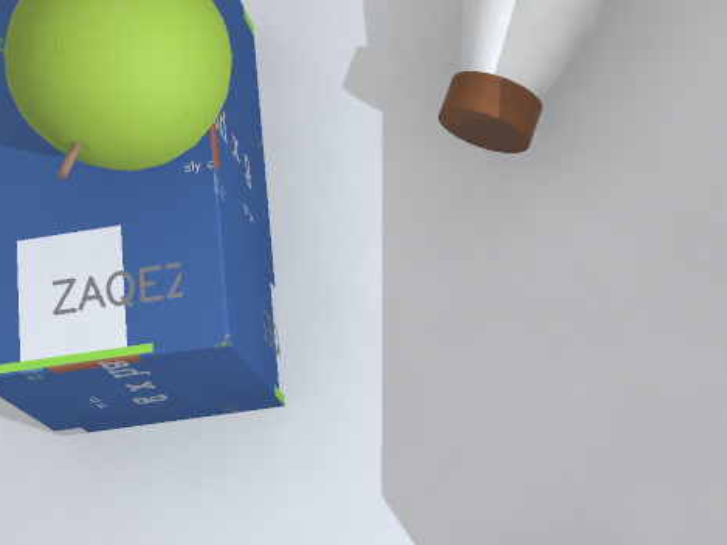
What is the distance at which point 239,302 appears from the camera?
460 mm

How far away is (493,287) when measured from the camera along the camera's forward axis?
1.671 ft

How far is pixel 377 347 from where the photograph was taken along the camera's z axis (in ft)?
1.671

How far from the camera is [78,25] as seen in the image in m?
0.406

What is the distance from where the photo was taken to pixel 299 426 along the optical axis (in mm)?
505

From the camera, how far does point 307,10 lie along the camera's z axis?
55.1 centimetres

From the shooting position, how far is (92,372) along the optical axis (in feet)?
1.480

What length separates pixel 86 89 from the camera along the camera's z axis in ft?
1.339

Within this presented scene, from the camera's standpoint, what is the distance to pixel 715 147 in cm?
51.2
